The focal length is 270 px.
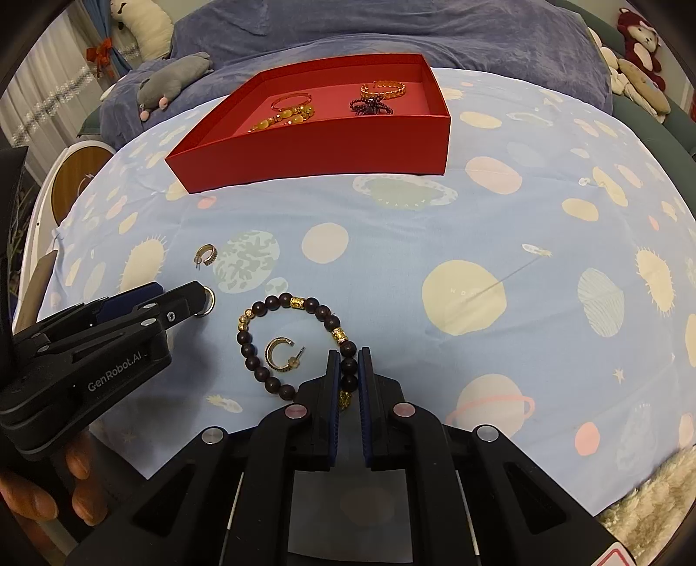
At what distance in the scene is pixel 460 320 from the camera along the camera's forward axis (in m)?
0.127

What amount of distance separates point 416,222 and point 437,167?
0.053 meters

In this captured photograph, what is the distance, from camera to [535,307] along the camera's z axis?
0.122 metres

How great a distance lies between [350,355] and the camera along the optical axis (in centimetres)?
12.6

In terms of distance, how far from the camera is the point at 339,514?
9.1 cm

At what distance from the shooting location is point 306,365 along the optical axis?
128 millimetres

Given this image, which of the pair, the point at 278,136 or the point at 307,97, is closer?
the point at 278,136

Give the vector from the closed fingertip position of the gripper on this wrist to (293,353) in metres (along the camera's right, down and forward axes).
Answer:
(-0.029, -0.006, 0.003)

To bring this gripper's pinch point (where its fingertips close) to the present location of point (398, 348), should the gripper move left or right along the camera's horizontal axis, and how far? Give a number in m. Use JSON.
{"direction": "right", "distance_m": 0.022}

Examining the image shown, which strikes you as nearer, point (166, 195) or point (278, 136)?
point (278, 136)

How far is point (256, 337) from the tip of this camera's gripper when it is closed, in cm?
5.4

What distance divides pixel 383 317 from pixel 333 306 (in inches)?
1.07

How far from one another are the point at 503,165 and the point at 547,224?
2.65 inches

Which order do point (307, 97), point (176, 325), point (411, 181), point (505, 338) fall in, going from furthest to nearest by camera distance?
point (307, 97) > point (411, 181) > point (176, 325) > point (505, 338)

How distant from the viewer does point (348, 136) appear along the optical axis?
0.529ft

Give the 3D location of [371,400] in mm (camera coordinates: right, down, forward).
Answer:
(7, 34, 81)

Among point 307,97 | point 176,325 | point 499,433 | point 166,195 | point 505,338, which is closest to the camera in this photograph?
point 499,433

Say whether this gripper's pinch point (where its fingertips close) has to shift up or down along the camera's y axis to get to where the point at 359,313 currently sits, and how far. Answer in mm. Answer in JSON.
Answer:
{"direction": "up", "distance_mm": 26}

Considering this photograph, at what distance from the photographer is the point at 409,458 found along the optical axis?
62mm

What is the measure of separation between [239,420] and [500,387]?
128mm

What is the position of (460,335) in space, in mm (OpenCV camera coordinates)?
(54, 21, 123)

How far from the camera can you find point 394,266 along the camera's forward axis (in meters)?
0.148

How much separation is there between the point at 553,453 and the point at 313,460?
4.52 inches

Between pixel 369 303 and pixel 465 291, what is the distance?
0.170 feet

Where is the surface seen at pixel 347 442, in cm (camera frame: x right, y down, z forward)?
(-0.1, 6.6, 10.8)

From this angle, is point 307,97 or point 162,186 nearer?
point 162,186

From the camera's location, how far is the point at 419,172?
7.08 inches
